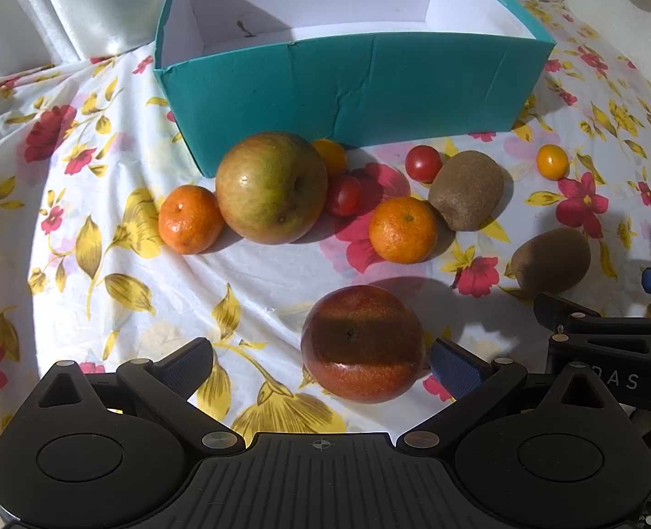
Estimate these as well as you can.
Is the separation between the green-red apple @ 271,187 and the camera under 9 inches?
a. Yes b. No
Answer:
a.
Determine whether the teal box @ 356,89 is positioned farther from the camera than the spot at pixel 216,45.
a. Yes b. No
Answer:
b.
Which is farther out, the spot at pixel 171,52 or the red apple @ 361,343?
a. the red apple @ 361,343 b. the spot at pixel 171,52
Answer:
b.
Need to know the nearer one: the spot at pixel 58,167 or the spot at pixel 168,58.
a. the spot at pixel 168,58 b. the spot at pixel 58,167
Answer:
a.
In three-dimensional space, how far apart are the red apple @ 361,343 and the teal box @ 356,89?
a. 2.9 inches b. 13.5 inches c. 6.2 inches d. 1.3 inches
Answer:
c.
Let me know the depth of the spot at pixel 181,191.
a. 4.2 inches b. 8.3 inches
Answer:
b.
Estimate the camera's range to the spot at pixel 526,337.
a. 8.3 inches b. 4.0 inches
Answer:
a.
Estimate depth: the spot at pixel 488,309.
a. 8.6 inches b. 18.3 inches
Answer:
a.
